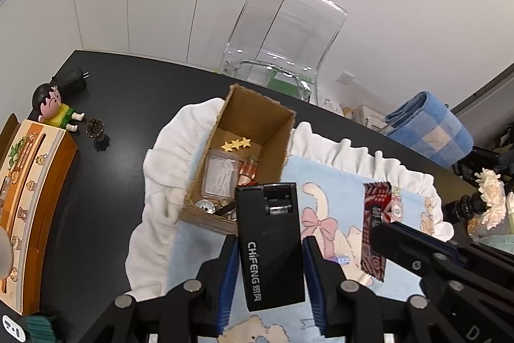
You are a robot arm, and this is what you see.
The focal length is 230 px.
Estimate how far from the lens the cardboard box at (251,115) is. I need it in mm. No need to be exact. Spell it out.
Three hundred eighty-five millimetres
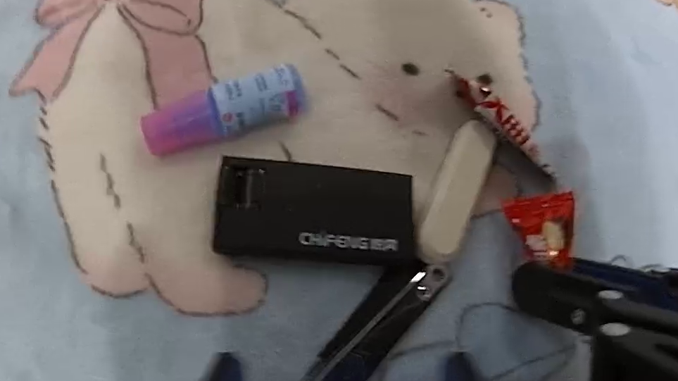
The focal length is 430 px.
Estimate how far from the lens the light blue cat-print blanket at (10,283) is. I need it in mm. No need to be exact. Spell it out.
One hundred twenty millimetres
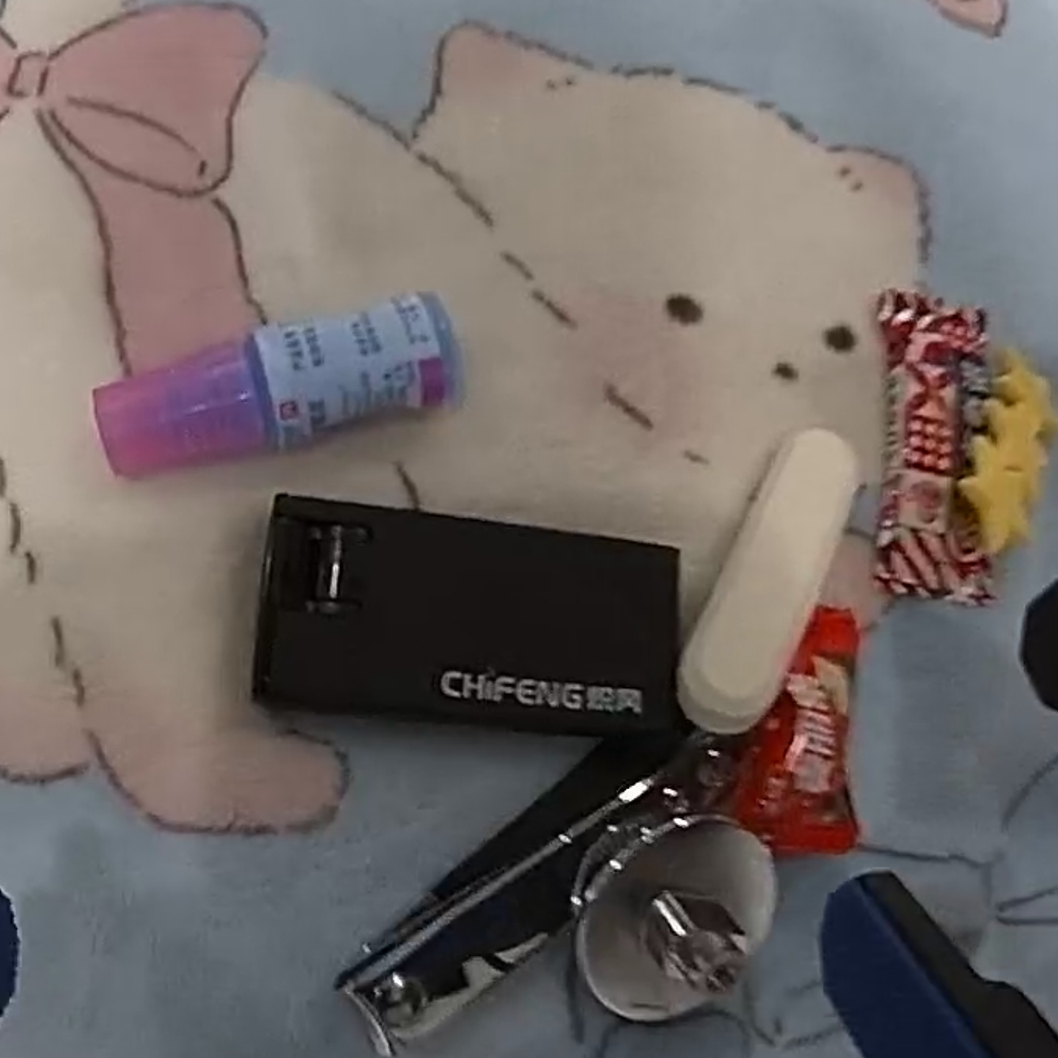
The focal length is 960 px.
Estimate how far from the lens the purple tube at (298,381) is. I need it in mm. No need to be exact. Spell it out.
One hundred forty millimetres
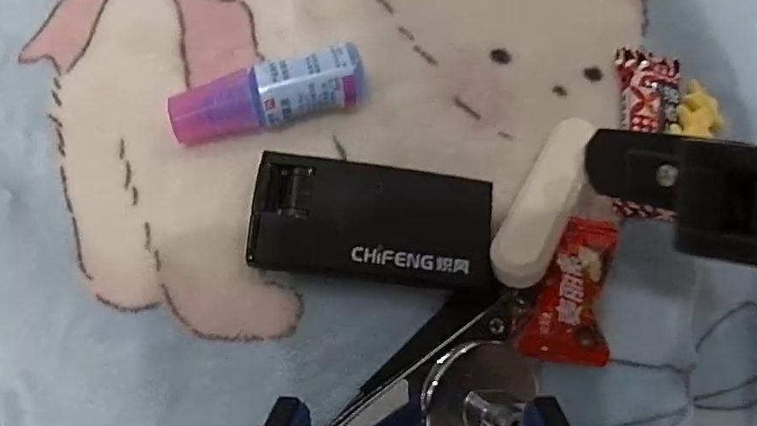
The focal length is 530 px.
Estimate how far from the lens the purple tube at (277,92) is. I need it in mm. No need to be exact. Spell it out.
One hundred thirty-four millimetres
